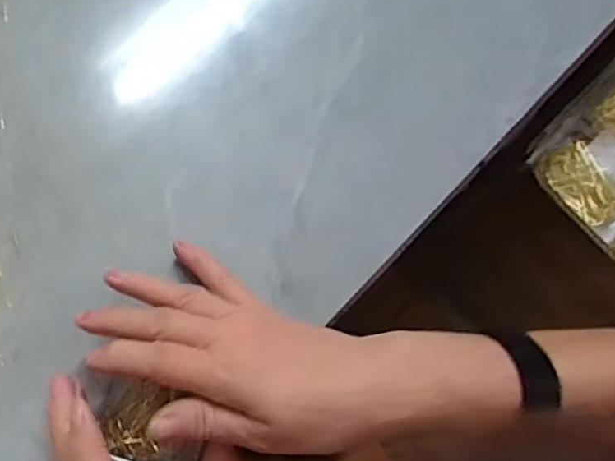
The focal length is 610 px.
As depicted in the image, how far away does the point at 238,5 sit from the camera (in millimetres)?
427

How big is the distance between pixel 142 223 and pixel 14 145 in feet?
0.323

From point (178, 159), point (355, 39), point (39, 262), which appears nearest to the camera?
point (39, 262)

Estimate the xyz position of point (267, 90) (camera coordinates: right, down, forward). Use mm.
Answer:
(-29, -91, 414)

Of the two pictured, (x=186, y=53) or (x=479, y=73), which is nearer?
(x=186, y=53)

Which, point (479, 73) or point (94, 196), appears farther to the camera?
point (479, 73)

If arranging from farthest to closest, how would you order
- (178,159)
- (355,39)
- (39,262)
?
(355,39), (178,159), (39,262)

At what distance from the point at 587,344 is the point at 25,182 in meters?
0.347

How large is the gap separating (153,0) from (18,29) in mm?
94

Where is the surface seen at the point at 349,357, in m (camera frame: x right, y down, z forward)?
(0.020, 0.065, 0.319)

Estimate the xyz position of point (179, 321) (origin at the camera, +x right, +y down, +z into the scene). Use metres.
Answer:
(-0.067, 0.047, 0.310)

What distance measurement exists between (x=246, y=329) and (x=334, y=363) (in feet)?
0.156

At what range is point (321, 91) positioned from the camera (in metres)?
0.422

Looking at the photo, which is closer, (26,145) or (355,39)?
(26,145)

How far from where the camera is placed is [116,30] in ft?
1.339

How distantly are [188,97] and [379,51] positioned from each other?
0.436 ft

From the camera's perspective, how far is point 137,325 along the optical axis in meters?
0.306

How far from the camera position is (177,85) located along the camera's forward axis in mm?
399

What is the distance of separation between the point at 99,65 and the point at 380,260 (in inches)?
8.76

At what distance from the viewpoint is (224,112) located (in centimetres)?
40.2

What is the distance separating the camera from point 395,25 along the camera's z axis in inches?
17.49

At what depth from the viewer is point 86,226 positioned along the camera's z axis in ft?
1.188

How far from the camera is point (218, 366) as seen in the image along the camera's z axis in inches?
11.52
